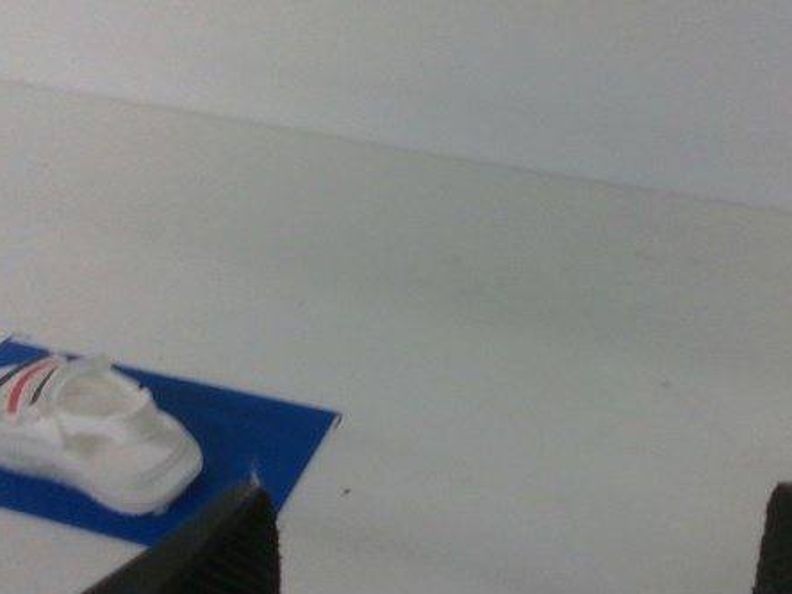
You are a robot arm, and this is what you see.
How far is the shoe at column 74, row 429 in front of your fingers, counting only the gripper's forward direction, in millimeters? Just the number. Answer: 211
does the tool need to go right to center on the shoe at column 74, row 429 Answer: no
